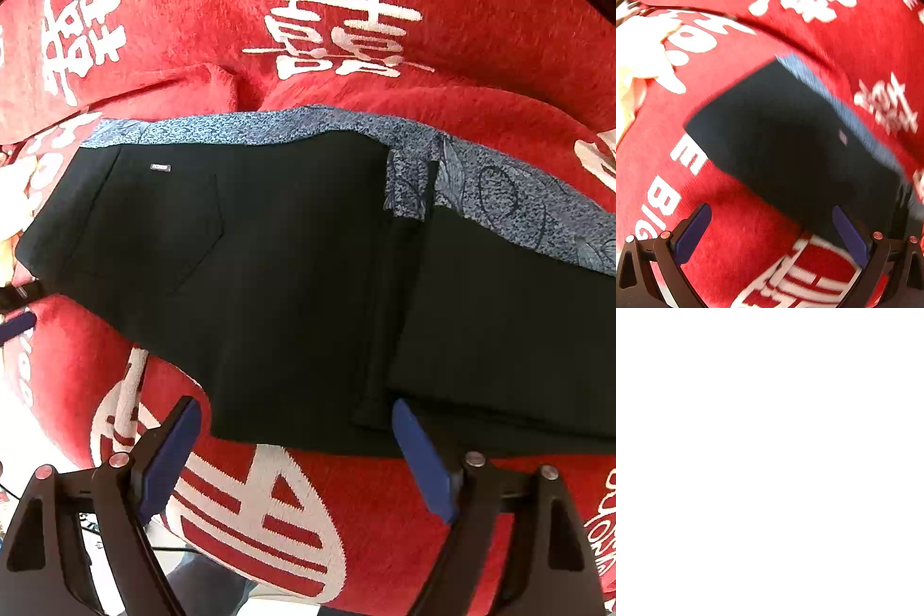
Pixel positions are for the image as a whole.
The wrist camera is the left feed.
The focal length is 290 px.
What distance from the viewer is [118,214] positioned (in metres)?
0.198

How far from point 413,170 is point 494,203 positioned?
52 mm

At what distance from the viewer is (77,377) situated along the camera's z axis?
200 mm

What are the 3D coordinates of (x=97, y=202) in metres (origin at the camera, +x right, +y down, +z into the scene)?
(-0.189, -0.098, 0.201)

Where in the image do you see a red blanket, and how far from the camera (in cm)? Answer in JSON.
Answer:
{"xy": [396, 517], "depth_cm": 12.8}

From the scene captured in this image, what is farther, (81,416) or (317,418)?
(81,416)

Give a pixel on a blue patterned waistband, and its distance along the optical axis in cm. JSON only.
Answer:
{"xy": [516, 203], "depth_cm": 13.1}

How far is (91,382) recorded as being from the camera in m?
0.200

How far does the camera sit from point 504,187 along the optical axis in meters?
0.134

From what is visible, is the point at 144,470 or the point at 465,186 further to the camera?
the point at 465,186

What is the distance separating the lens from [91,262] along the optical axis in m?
0.193

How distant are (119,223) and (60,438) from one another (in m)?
0.232

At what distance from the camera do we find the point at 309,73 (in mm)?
230

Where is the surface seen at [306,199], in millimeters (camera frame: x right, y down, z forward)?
(0, -62, 158)

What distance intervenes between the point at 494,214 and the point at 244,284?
0.150 m

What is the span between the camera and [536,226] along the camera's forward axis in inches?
5.00

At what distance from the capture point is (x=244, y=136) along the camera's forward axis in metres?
0.188

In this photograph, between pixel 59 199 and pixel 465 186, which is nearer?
pixel 465 186

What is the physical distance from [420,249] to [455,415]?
0.286 ft
